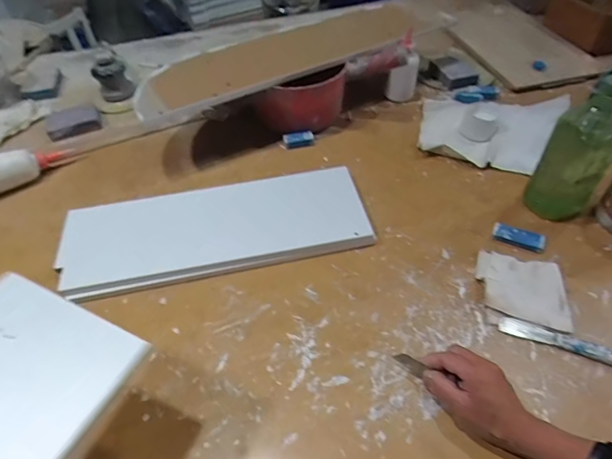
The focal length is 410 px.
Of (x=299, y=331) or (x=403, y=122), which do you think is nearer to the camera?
(x=299, y=331)

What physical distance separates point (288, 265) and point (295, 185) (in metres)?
0.129

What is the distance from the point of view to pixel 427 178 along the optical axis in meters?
0.707

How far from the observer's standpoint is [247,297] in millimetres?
562

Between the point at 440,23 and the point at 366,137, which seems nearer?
the point at 366,137

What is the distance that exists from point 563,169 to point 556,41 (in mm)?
550

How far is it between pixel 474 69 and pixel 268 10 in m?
1.391

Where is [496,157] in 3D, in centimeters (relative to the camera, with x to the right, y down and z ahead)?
(35.8, -13.5, 76.7)

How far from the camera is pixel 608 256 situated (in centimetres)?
59.2

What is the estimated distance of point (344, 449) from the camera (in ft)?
1.427

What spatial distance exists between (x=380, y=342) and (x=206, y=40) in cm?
93.8

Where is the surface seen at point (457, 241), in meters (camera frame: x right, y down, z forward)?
(0.229, 0.018, 0.618)

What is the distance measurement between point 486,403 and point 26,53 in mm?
1280

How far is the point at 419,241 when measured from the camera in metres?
0.616

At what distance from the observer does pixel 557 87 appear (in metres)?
0.915

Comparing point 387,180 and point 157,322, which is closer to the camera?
point 157,322

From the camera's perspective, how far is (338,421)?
45.1cm

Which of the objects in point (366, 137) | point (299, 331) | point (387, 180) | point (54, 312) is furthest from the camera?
point (366, 137)

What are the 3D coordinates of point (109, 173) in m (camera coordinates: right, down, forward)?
(-0.364, -0.103, 0.758)

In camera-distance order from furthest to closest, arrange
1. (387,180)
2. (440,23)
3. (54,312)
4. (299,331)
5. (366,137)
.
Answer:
(440,23) > (366,137) > (387,180) > (299,331) > (54,312)

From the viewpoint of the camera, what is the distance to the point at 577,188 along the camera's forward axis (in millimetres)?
590

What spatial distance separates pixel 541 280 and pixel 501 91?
510 mm

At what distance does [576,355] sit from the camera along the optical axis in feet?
1.606
